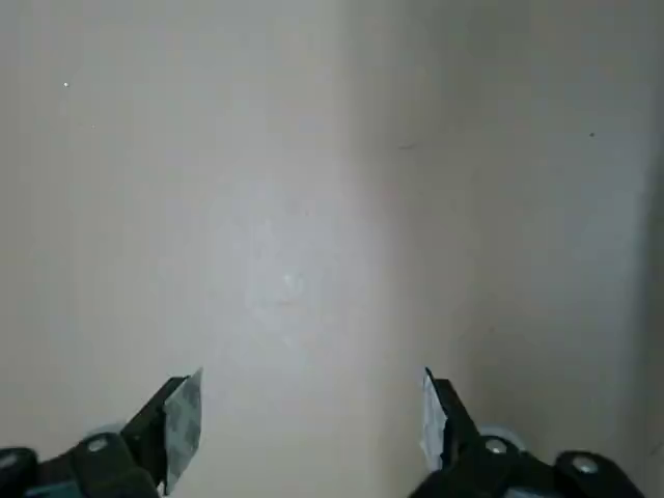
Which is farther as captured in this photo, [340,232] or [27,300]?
[27,300]

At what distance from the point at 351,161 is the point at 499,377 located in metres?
0.308

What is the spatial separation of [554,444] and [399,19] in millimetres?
522

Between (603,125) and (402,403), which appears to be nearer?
(603,125)

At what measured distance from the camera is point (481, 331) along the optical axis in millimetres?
465

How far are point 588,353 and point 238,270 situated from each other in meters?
0.417

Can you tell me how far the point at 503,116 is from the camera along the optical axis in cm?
40.7

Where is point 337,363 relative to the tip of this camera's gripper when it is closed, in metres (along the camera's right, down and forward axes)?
(0.013, 0.081, 0.330)

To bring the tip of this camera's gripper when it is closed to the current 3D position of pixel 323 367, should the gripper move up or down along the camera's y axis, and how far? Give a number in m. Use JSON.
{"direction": "down", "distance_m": 0.087}

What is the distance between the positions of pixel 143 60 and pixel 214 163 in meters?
0.125

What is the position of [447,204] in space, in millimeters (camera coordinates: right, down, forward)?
(122, -54, 432)

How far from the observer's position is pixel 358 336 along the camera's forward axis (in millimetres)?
476

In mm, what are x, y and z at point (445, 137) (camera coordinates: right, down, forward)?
(116, -121, 416)

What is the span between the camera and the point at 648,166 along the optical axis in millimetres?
409

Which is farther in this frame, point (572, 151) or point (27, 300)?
point (27, 300)

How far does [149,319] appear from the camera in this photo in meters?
0.487

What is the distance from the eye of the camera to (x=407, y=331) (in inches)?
18.53

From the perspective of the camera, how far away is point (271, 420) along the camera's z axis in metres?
0.512

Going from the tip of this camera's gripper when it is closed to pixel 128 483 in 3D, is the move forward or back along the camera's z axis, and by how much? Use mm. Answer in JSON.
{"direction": "back", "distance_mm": 79}

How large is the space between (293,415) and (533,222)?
366 mm

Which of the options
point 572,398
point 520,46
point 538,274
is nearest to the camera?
point 520,46

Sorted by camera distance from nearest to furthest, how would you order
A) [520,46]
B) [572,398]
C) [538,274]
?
[520,46] < [538,274] < [572,398]

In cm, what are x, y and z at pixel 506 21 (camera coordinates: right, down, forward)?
(16.7, -22.6, 38.6)

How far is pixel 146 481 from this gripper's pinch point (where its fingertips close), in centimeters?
8.3

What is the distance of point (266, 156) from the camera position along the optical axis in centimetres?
43.1

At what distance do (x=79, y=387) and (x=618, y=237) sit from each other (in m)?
0.669

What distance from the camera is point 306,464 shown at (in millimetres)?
525
